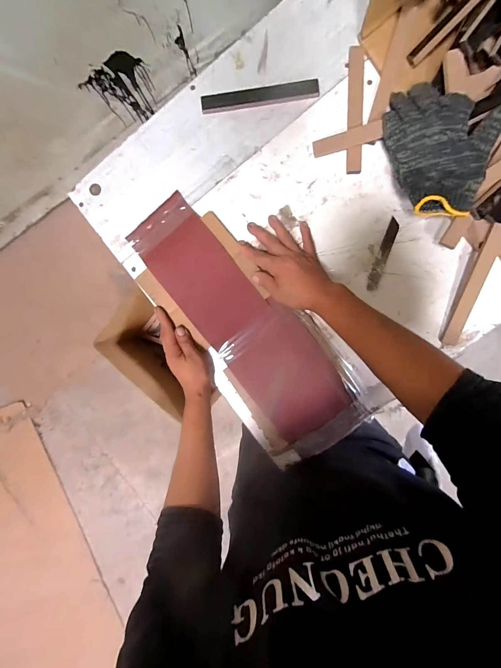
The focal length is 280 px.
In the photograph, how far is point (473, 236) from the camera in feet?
1.30

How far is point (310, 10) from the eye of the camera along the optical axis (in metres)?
0.41

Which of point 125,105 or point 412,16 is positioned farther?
point 125,105

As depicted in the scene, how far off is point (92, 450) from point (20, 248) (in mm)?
1020

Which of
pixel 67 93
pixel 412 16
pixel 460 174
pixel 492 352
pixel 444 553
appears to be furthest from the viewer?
pixel 492 352

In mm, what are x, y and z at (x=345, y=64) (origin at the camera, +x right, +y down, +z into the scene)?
(141, -399, 413)

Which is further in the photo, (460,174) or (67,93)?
(67,93)

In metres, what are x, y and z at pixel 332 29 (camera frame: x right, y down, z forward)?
(0.121, -0.447, 0.409)

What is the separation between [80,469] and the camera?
1.35 meters

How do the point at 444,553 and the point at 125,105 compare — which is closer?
the point at 444,553

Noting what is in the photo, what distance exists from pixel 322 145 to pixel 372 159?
0.08 m

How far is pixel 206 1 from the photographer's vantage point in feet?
3.30

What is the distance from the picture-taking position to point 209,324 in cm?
44.4

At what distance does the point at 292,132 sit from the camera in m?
0.43

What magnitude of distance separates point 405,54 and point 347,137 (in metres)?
0.13

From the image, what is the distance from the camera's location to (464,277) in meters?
0.42

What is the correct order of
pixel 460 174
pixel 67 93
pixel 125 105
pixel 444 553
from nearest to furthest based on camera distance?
pixel 444 553 < pixel 460 174 < pixel 67 93 < pixel 125 105

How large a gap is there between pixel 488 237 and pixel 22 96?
4.529 ft

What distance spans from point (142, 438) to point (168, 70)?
1536mm

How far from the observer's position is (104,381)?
1.42 m

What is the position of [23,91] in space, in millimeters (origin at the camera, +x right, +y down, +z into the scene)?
(-742, -793, 911)

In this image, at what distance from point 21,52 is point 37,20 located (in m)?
0.10

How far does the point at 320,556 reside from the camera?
0.23 metres
